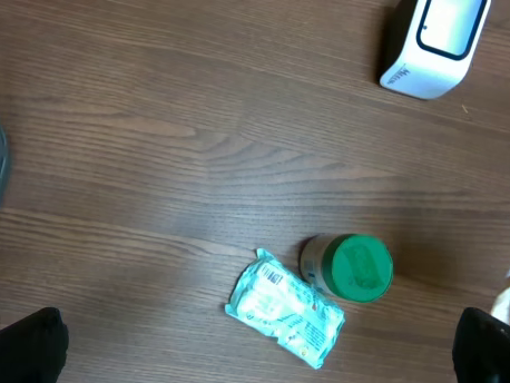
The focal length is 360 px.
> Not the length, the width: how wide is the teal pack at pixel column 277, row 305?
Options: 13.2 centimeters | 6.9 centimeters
6.9 centimeters
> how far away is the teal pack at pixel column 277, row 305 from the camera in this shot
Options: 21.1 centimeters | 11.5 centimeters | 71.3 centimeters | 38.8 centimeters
38.8 centimeters
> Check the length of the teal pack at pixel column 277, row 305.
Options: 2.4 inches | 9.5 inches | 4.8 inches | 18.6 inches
4.8 inches
